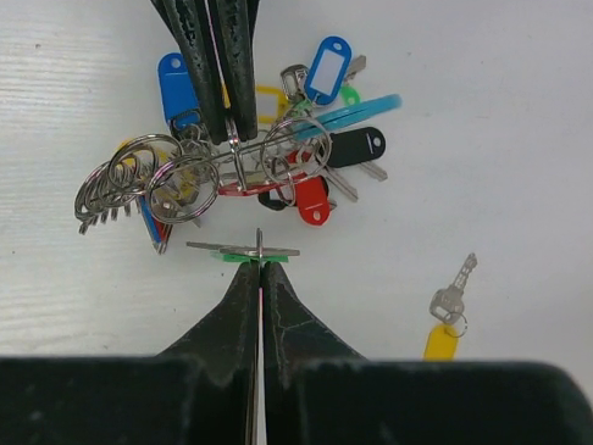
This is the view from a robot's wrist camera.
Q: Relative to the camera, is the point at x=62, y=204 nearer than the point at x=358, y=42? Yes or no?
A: yes
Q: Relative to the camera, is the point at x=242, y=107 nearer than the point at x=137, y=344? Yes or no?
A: yes
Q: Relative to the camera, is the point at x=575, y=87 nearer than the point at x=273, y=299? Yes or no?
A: no
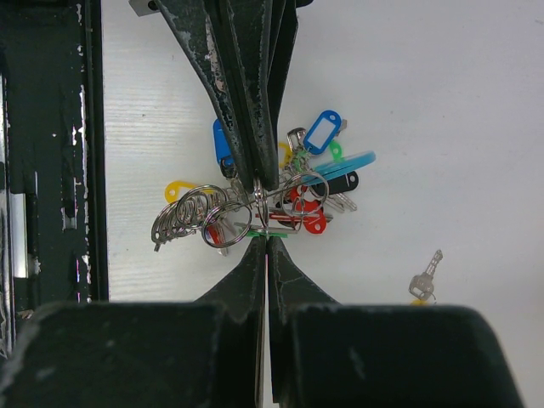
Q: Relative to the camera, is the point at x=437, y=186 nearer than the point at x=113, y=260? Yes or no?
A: no
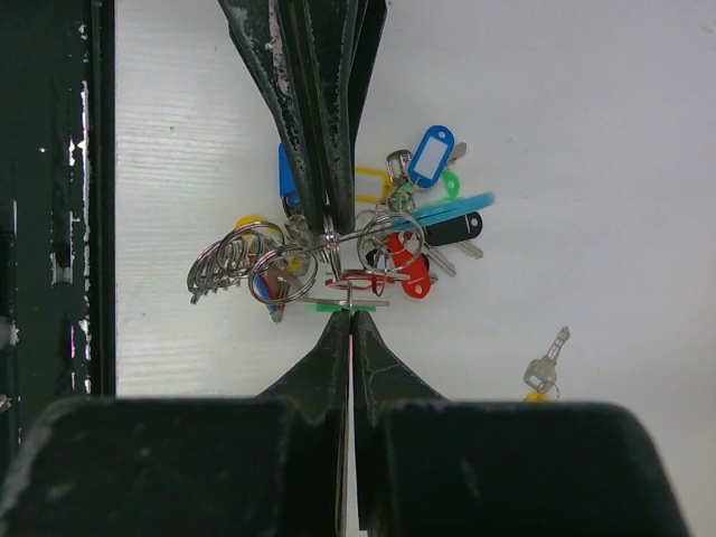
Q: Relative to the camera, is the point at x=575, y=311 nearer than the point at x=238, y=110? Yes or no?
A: no
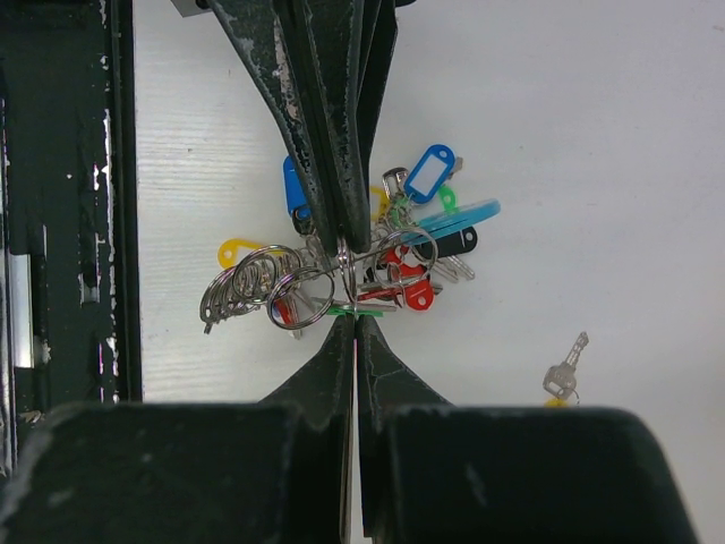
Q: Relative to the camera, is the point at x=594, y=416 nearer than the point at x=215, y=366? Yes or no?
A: yes
